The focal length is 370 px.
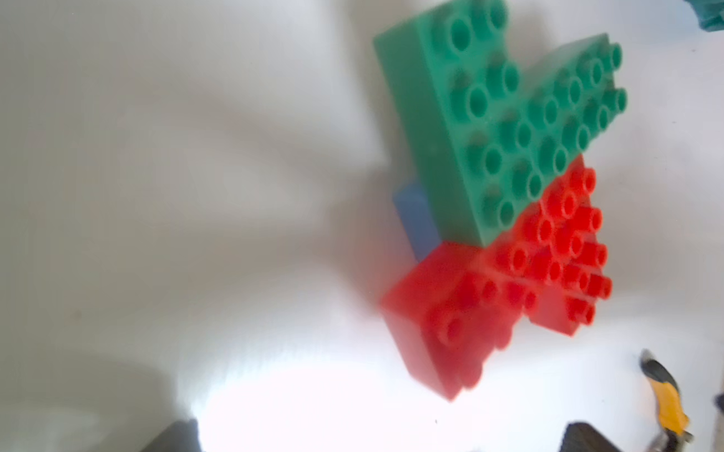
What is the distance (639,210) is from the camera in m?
0.264

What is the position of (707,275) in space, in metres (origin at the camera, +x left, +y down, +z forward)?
(-0.379, 0.051, 0.383)

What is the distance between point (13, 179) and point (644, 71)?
324mm

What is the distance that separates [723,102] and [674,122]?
0.138 metres

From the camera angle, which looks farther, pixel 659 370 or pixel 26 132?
pixel 659 370

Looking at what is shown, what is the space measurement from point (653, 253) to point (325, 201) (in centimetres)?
30.2

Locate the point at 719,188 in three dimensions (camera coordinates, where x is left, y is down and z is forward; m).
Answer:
(-0.384, -0.037, 0.375)

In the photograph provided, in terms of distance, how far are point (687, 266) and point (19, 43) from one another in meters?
0.471

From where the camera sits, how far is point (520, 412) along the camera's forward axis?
202mm

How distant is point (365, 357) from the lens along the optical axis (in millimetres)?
138

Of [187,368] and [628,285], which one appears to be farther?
[628,285]

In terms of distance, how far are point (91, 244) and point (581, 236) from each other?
153 mm

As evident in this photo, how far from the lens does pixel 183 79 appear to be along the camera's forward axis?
97 mm

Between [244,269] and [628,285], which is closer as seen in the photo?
[244,269]

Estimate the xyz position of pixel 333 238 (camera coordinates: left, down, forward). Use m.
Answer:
(0.009, 0.004, 0.125)

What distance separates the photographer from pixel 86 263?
9.1 centimetres

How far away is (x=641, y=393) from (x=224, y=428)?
35.2 centimetres

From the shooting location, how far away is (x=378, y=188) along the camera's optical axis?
133 mm

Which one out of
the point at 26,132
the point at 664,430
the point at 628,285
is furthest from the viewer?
the point at 664,430

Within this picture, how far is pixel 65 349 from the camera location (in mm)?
90

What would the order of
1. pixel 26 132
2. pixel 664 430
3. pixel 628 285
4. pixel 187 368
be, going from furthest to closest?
1. pixel 664 430
2. pixel 628 285
3. pixel 187 368
4. pixel 26 132

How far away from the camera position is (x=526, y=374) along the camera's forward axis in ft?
0.658

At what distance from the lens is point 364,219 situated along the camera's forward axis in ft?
0.431
